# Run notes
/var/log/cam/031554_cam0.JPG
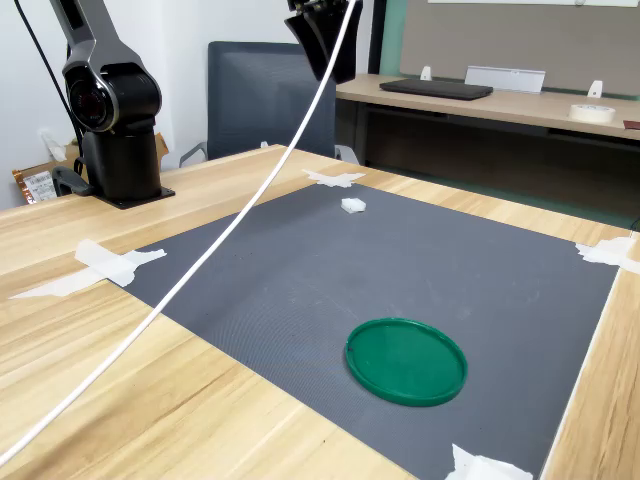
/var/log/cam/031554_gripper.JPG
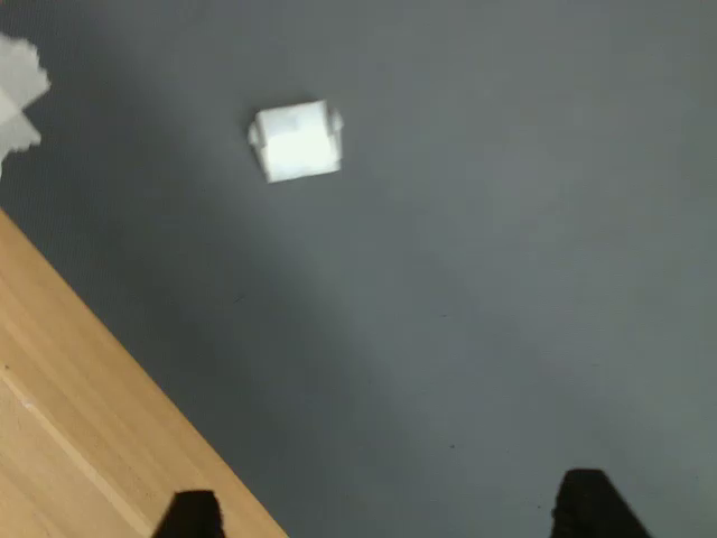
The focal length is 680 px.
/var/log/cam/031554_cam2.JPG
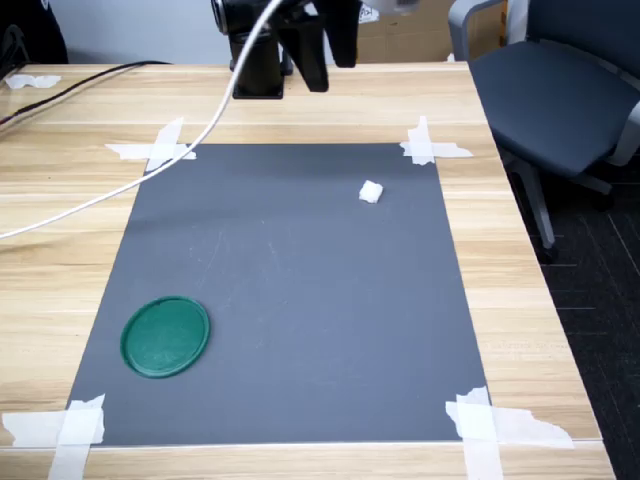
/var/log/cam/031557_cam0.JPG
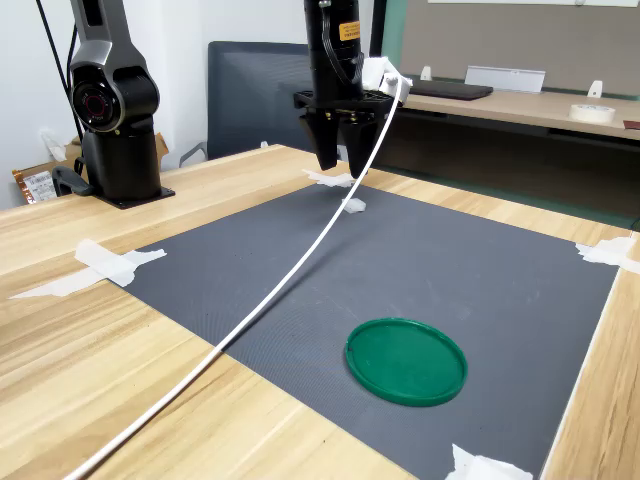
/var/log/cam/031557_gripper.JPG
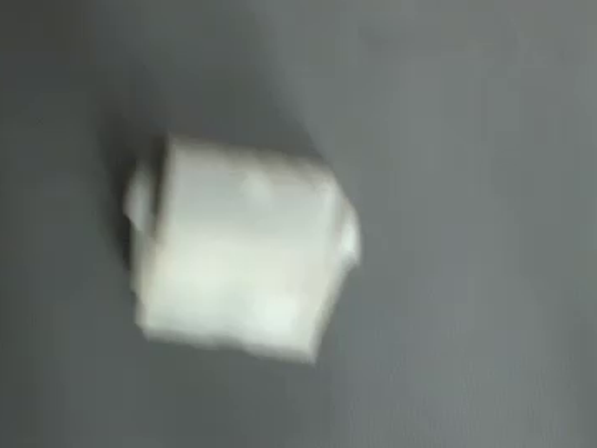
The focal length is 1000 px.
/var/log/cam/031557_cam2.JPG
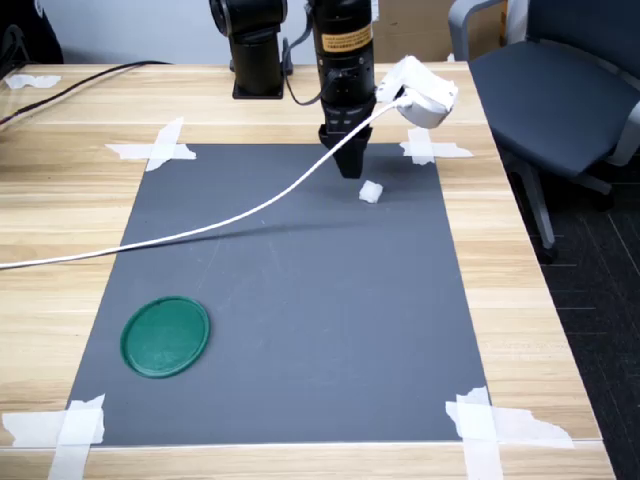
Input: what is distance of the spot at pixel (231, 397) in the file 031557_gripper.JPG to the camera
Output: 0.176 m
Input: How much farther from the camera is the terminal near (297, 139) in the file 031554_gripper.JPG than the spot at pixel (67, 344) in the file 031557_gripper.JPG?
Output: 0.079 m
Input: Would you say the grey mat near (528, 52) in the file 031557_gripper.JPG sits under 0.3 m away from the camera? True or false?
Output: true
